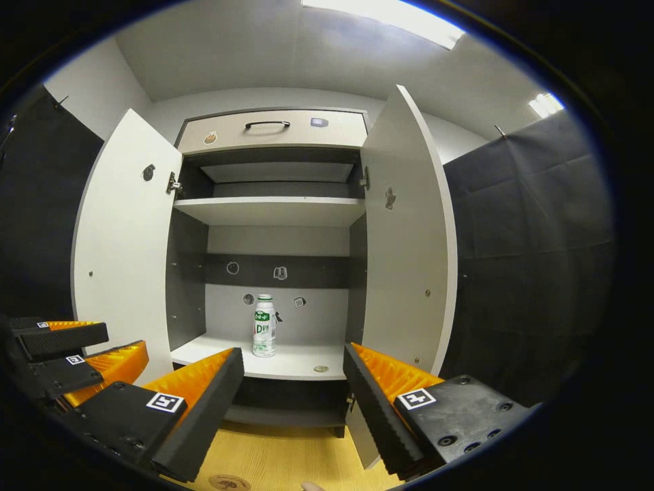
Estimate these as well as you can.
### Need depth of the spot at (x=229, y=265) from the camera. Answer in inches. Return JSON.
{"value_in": 25.4}

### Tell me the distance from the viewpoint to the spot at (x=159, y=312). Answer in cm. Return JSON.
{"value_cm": 35.4}

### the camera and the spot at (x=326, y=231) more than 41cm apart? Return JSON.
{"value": true}

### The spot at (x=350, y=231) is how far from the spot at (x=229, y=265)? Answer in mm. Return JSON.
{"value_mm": 407}

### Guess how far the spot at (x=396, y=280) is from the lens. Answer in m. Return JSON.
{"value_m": 0.315}

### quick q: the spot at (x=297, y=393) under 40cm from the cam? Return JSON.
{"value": false}

